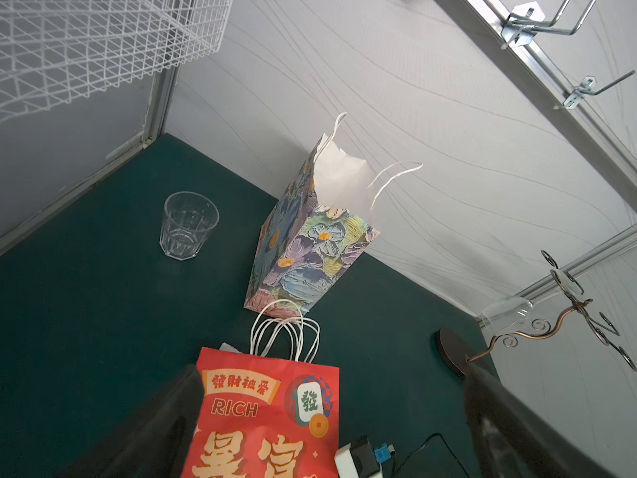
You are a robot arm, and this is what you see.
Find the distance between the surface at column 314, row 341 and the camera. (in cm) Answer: 53.3 centimetres
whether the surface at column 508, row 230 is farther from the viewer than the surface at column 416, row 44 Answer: yes
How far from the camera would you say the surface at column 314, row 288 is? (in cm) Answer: 45.9 centimetres
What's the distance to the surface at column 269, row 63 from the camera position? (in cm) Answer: 54.5 centimetres
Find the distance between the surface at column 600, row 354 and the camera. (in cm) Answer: 66.9 centimetres
